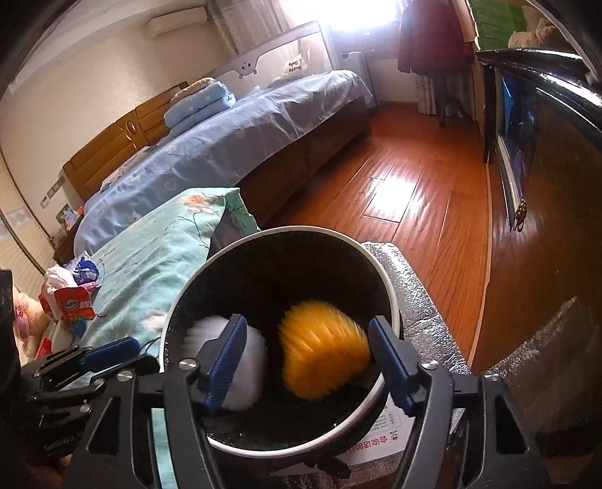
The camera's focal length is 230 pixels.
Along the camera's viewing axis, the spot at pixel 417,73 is 128 cm out.
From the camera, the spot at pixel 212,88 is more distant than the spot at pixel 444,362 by 95 cm.
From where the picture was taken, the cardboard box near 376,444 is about 22 cm away.
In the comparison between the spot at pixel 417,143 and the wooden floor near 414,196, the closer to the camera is the wooden floor near 414,196.
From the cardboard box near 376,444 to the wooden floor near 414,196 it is 94 cm.
